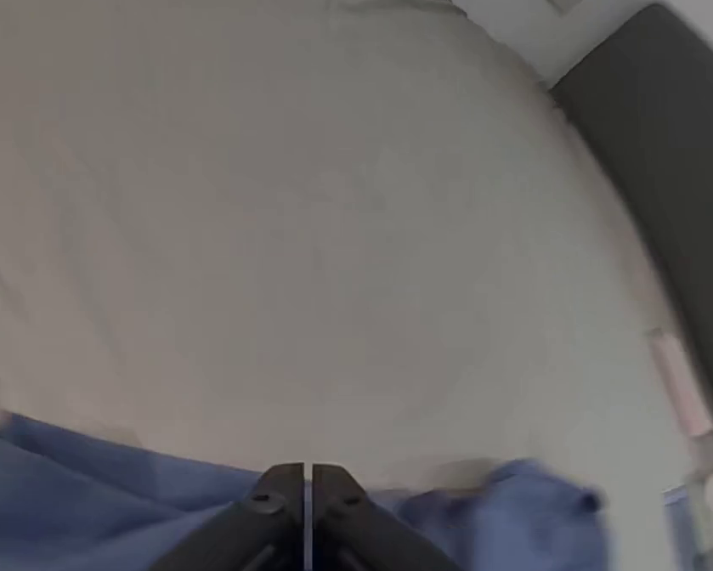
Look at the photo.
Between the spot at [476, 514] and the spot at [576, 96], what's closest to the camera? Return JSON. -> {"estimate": "spot at [476, 514]"}
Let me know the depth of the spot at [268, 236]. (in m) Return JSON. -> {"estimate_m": 0.323}
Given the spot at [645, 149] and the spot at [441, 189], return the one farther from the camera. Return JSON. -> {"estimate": "spot at [645, 149]"}
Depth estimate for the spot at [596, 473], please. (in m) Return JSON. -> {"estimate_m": 0.455}
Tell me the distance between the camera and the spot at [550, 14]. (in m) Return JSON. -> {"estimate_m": 1.276}
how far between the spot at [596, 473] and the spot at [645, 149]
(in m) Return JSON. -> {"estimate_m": 1.040}
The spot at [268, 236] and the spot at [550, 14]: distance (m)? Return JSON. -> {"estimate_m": 1.414}
